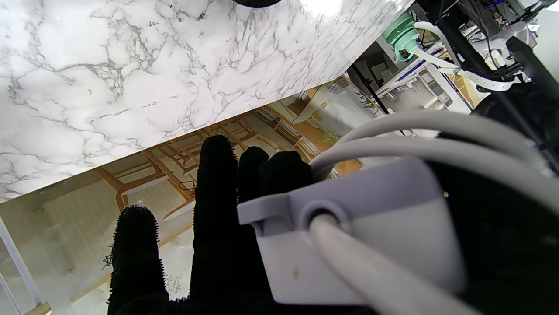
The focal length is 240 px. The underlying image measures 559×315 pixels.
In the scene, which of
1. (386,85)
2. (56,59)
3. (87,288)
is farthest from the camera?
(386,85)

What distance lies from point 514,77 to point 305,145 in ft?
2.23

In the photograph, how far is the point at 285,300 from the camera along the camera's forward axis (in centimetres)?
6.6

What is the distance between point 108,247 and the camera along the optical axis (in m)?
0.55

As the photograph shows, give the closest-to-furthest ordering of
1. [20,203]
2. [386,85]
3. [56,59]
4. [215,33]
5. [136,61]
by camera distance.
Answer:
[56,59] < [136,61] < [215,33] < [20,203] < [386,85]

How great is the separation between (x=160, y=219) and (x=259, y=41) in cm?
50.3

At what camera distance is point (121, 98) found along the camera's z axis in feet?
0.98

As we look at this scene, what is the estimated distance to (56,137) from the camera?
28.9 cm

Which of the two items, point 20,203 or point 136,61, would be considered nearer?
point 136,61

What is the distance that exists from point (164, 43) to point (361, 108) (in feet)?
3.91

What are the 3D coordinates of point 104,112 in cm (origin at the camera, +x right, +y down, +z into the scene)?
(-21.6, -6.0, 30.3)

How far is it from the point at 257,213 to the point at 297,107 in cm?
118.0

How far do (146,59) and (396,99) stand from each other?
265.3 cm

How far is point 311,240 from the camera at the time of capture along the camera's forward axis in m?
0.06

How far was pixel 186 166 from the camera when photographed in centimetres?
75.1

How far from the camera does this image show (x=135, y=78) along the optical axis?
0.28 metres

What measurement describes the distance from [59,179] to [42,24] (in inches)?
11.05

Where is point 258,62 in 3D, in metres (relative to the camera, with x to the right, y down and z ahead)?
(-0.027, -0.175, 0.429)

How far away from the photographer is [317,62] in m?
0.60

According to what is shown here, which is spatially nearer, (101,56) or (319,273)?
(319,273)

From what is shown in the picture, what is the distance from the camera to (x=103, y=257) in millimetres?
532

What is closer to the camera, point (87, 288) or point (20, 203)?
point (87, 288)

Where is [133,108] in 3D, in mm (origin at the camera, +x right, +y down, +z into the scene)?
(-194, -71, 329)
